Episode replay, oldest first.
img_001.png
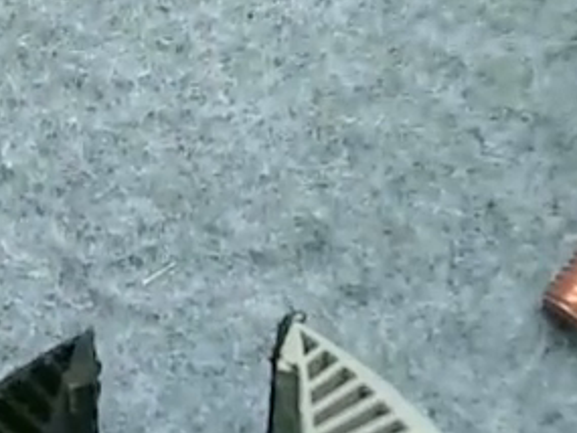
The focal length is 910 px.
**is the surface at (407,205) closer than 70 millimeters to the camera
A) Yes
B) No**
B

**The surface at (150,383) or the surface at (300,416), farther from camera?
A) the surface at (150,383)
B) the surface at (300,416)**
A

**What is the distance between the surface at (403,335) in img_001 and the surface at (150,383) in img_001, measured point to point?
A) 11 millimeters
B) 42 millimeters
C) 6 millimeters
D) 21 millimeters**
B

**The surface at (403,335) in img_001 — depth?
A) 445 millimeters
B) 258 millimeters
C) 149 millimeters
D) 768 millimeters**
C

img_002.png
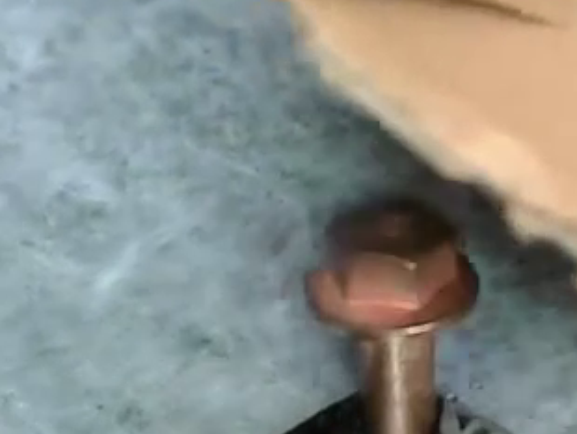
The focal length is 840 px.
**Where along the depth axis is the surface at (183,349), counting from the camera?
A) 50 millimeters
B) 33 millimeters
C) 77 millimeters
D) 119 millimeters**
D

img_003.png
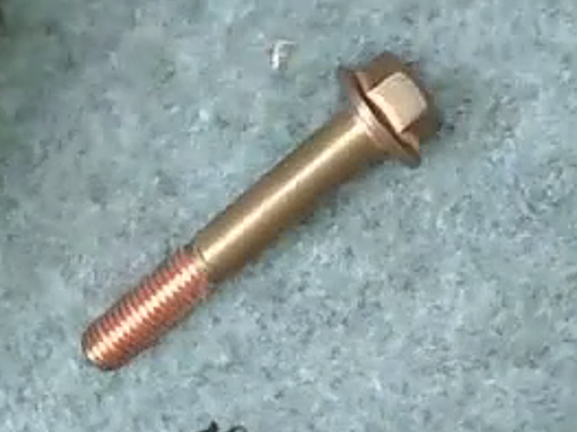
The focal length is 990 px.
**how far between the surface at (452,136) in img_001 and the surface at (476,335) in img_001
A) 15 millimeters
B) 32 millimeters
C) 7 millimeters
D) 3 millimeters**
B

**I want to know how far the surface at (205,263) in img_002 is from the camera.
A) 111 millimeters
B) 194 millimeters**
A

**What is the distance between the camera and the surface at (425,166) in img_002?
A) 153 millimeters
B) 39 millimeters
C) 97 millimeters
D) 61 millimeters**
C

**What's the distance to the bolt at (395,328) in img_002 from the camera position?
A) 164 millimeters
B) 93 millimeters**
B

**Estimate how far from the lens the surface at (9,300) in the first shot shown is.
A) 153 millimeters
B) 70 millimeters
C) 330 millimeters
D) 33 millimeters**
A

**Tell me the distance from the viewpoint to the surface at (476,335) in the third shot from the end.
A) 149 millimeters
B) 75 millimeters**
A

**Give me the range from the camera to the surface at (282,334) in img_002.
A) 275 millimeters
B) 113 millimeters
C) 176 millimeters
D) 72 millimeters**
B

